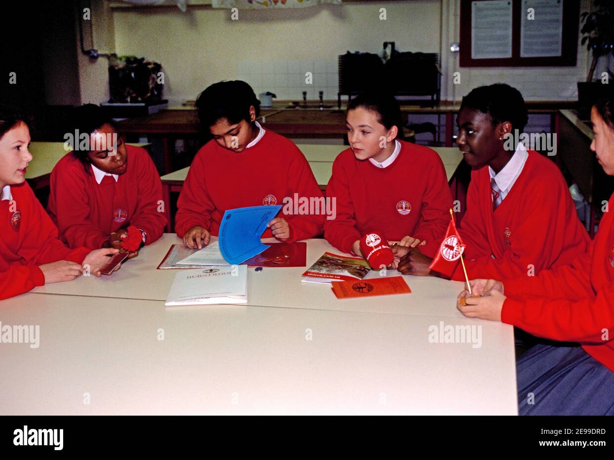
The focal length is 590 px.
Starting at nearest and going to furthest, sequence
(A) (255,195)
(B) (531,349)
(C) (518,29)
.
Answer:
(B) (531,349) → (A) (255,195) → (C) (518,29)

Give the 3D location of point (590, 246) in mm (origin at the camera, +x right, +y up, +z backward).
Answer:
(799, -46, -1650)

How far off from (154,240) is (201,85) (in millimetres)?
4459

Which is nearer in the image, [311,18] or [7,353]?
[7,353]

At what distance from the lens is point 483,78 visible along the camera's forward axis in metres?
5.85

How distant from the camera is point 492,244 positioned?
198 cm

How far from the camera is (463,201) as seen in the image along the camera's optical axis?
357 cm

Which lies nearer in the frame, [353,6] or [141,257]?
[141,257]

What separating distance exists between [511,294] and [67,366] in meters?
1.16

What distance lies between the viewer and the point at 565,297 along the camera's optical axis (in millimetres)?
1637

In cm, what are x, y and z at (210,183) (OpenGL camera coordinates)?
(-41, 20, -248)

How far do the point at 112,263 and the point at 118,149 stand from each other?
61 cm

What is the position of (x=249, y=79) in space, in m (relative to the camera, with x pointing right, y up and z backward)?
(-0.62, 1.61, -6.26)

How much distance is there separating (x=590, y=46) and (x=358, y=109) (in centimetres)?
399

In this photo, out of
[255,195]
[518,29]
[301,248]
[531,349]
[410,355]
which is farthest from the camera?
[518,29]

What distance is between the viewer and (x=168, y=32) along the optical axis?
20.5ft

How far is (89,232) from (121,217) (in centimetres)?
25

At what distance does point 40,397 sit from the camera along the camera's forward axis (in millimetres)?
1177

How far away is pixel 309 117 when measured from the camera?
5023 millimetres

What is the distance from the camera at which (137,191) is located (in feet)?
8.14

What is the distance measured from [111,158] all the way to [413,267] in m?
1.24

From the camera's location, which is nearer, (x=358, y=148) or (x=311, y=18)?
(x=358, y=148)

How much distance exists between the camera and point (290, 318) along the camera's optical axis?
4.88ft
